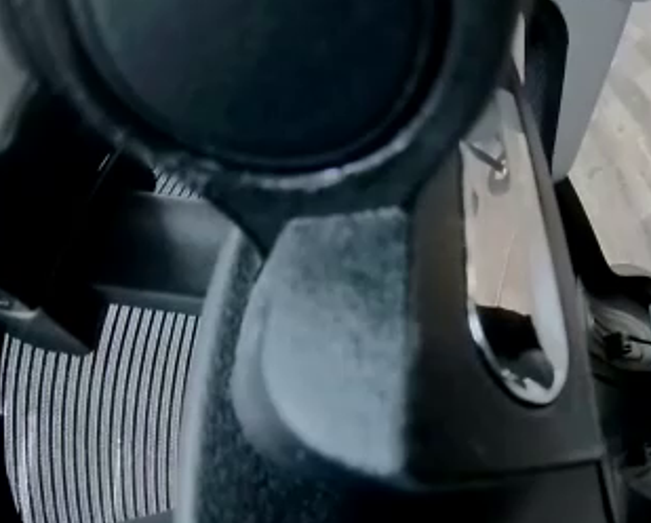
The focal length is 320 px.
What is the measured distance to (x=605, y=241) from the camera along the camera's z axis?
0.802m

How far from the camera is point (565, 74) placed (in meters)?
0.092

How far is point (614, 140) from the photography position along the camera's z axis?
87.3cm

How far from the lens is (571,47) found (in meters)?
0.085

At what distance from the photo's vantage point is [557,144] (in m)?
0.114

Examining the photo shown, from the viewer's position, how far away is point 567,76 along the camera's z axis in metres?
0.093
